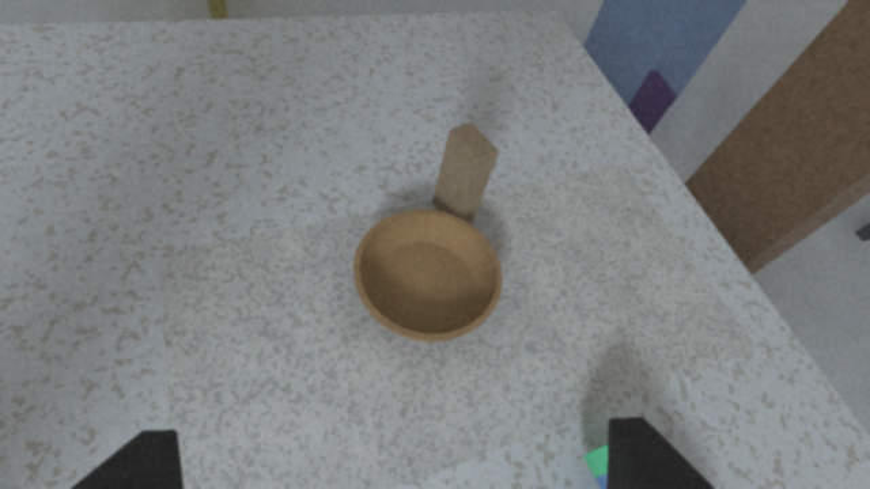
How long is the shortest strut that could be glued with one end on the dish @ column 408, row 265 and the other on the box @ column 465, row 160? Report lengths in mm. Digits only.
7
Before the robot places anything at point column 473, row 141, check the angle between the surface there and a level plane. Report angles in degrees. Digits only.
1
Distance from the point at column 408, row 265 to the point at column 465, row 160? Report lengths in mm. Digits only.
103
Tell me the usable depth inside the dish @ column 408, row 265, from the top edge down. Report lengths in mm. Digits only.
26
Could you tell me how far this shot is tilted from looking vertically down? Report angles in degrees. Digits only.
35
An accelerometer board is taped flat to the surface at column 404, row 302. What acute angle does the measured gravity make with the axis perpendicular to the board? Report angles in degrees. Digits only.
0
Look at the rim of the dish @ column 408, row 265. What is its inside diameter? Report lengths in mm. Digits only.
112
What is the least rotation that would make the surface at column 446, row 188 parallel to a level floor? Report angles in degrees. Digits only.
90
